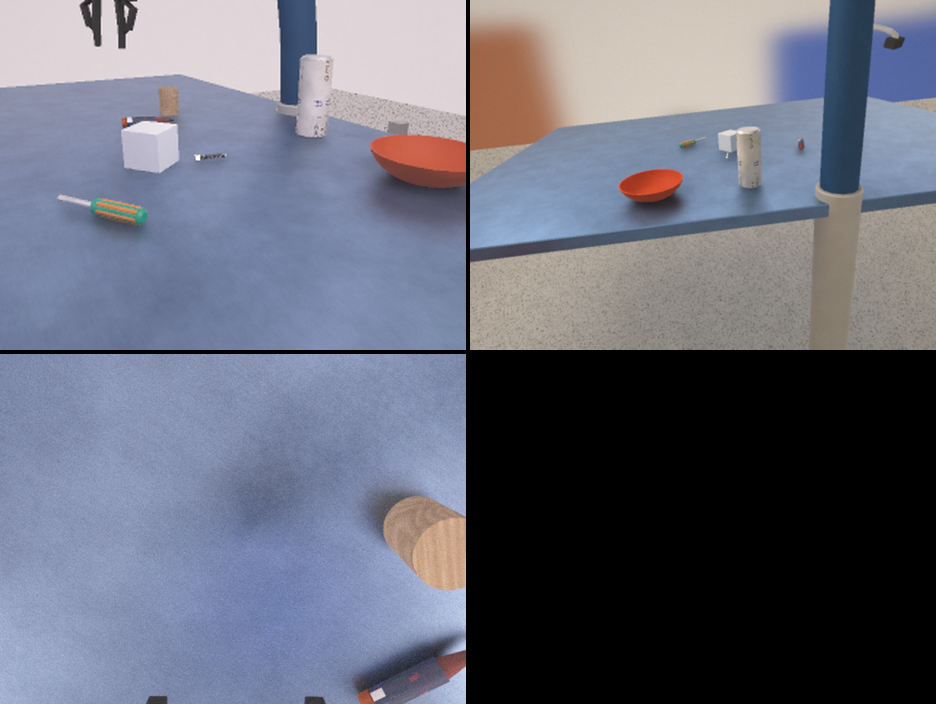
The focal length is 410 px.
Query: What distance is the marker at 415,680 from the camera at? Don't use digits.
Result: Twenty-eight centimetres
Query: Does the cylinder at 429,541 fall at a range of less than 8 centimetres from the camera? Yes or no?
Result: No
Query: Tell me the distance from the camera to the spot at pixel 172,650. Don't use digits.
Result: Thirty centimetres
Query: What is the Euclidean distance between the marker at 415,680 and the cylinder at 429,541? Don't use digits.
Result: Twelve centimetres
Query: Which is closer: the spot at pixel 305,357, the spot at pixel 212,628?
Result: The spot at pixel 305,357
